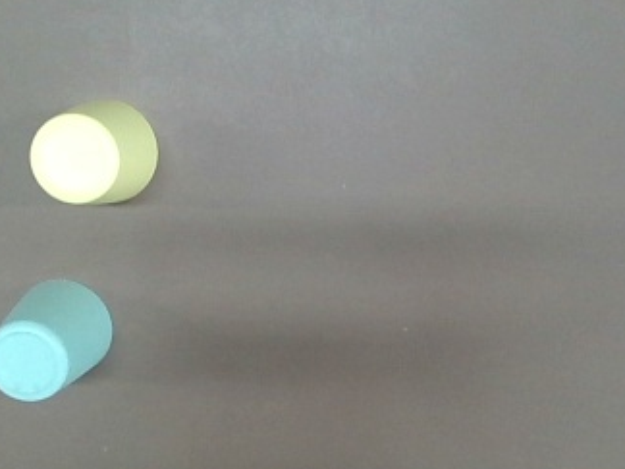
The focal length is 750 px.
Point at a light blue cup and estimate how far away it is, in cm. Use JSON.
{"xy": [54, 336], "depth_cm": 49.4}
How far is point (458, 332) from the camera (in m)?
0.570
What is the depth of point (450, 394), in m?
0.579
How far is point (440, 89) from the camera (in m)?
0.535
